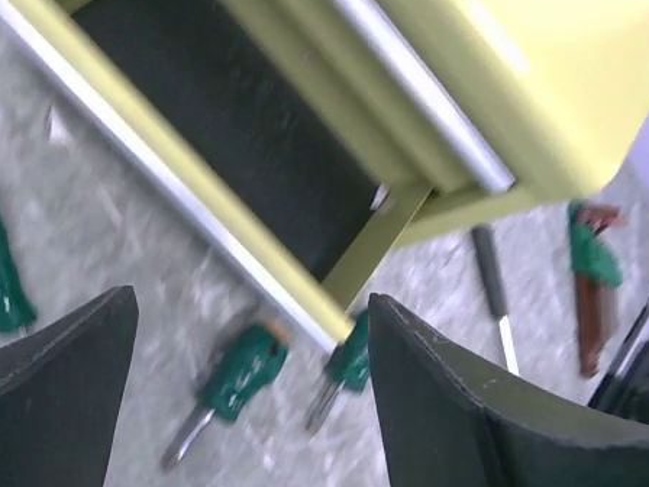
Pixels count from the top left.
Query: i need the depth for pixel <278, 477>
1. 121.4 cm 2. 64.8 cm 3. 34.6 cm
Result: 3. 34.6 cm
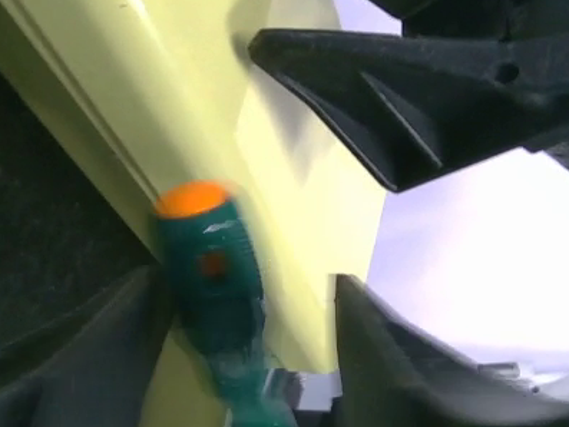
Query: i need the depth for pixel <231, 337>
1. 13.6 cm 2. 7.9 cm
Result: 1. 13.6 cm
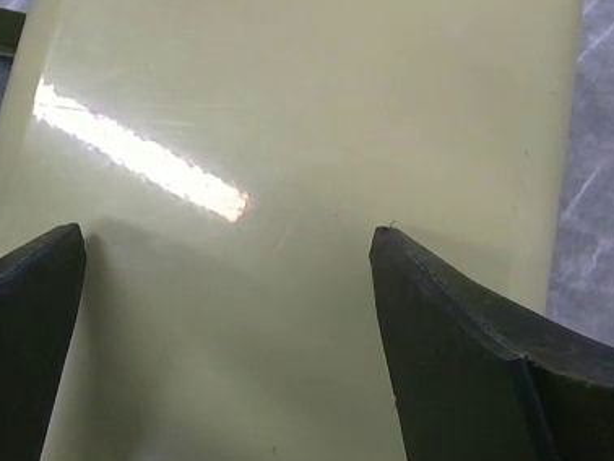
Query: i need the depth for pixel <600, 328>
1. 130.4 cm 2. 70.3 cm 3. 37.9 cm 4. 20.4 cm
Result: 3. 37.9 cm
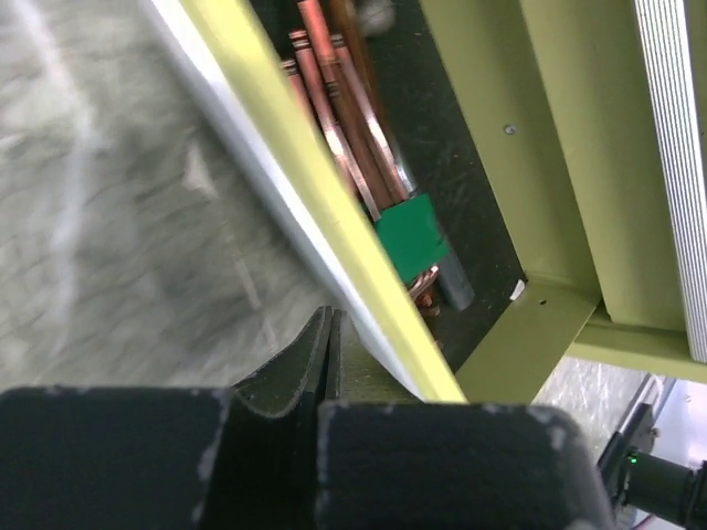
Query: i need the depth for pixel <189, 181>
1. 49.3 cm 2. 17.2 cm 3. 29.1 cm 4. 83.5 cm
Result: 2. 17.2 cm
